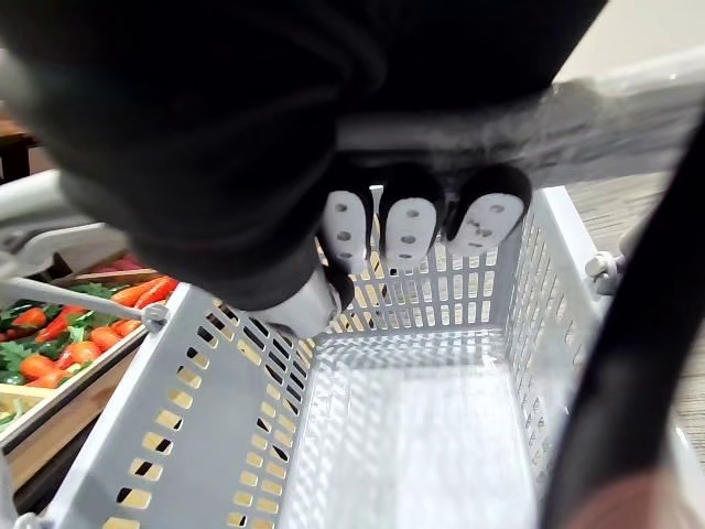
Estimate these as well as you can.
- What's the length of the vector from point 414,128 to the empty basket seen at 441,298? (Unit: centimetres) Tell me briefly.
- approx 30.7 centimeters
